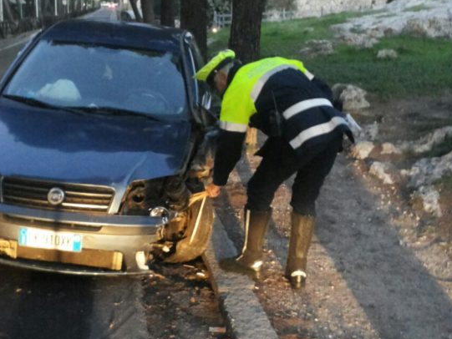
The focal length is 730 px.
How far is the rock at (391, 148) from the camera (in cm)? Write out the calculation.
Edge pixels: (380, 151), (401, 151)
Actual size ≈ 22.8 cm
Size in pixels = 401 − 380 = 21 px
Depth = focal length × actual size / size in pixels = 730 × 22.8 / 21 = 792.6 cm
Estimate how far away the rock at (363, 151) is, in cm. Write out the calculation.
Edge pixels: (350, 149), (373, 149)
Actual size ≈ 25.6 cm
Size in pixels = 373 − 350 = 23 px
Depth = focal length × actual size / size in pixels = 730 × 25.6 / 23 = 812.5 cm
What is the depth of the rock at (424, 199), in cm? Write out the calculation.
Edge pixels: (410, 197), (440, 197)
Actual size ≈ 25.3 cm
Size in pixels = 440 − 410 = 30 px
Depth = focal length × actual size / size in pixels = 730 × 25.3 / 30 = 615.6 cm
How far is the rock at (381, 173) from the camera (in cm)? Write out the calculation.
Edge pixels: (369, 165), (394, 183)
Actual size ≈ 30.5 cm
Size in pixels = √((394 − 369)² + (183 − 165)²) = 31 px
Depth = focal length × actual size / size in pixels = 730 × 30.5 / 31 = 718.2 cm
